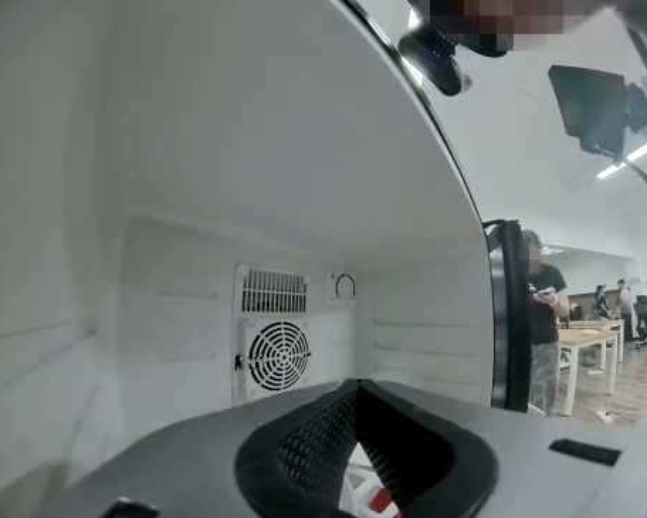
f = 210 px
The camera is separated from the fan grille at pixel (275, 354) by 23 centimeters.
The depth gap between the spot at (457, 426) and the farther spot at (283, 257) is 22 centimeters.
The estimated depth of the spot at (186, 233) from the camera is 20 centimeters.
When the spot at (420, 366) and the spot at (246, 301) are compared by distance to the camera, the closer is the spot at (246, 301).
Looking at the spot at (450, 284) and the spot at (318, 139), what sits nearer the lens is the spot at (318, 139).
